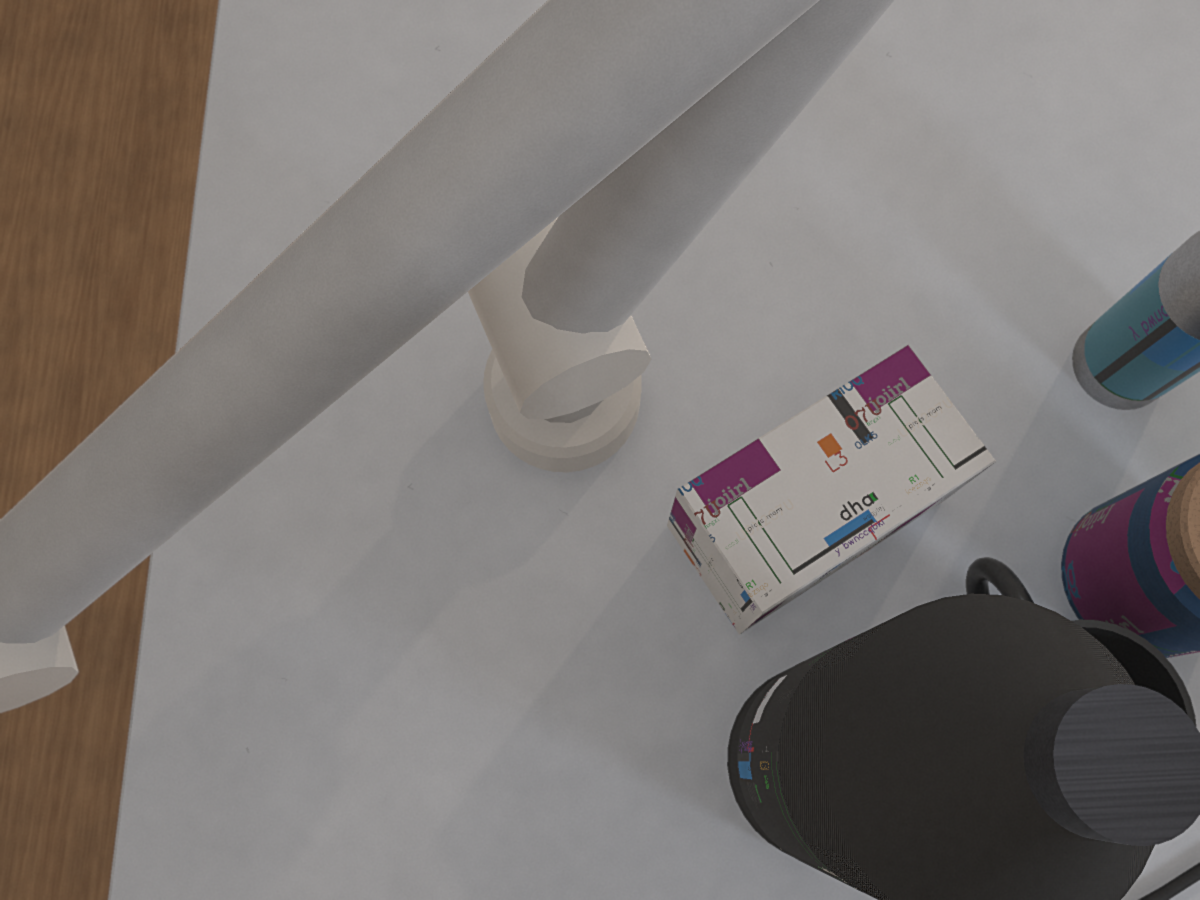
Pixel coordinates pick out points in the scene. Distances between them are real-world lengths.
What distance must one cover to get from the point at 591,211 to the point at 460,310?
0.208 metres

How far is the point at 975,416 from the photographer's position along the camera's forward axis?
1.837ft

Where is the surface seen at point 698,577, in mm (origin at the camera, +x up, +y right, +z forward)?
(-61, 47, 539)

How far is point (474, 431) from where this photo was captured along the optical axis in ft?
1.831

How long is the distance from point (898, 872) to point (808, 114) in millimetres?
437

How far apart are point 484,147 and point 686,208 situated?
0.299 ft

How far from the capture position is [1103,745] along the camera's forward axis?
0.712 ft

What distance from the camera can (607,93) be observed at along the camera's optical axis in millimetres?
276

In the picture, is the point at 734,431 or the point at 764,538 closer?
the point at 764,538

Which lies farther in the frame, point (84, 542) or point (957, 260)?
point (957, 260)

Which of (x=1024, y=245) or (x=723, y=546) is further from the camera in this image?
(x=1024, y=245)

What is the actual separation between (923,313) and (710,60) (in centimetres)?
33.2

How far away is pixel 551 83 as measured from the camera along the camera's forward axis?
0.910ft

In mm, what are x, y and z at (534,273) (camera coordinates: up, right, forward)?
(66, -25, 422)

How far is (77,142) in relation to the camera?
4.791 feet

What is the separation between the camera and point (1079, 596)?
517 mm

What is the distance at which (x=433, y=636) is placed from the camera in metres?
0.531

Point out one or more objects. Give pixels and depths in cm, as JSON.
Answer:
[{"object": "bottle", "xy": [967, 759], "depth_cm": 25.0}]
